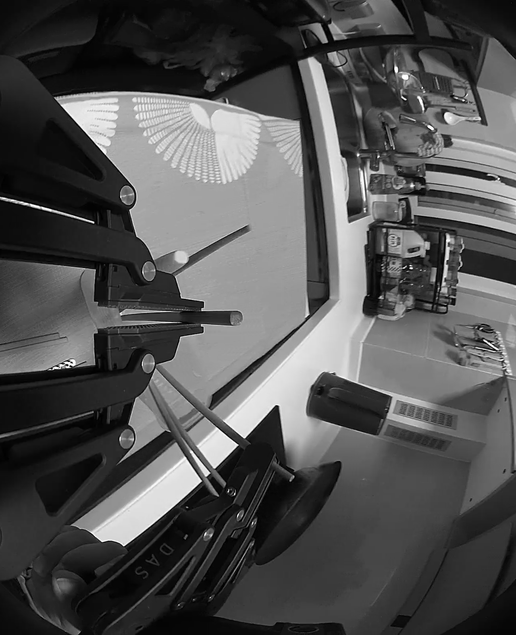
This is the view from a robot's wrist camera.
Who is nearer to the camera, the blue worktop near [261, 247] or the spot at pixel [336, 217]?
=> the blue worktop near [261, 247]
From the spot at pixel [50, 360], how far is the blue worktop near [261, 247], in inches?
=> approx. 16.0 inches
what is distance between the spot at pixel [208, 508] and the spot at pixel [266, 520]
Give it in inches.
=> approx. 17.5 inches
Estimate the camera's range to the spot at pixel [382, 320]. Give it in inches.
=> approx. 39.4 inches
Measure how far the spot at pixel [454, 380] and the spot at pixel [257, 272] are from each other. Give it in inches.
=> approx. 33.1 inches
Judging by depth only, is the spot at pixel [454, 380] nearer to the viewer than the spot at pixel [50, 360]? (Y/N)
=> N
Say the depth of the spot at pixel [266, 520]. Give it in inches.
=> approx. 14.8 inches
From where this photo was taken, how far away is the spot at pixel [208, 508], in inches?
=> approx. 3.2 inches
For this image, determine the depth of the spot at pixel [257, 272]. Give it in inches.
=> approx. 18.5 inches
